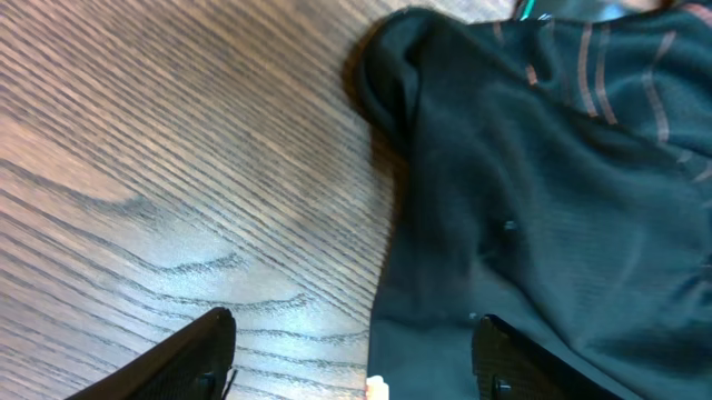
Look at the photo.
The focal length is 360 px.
<question>move needed by the fingertips to reach the dark fabric at (542,116), gripper frame
Measure in metres. Count right and up and forward as positive.</question>
<answer>(0.060, 0.046, 0.044)</answer>
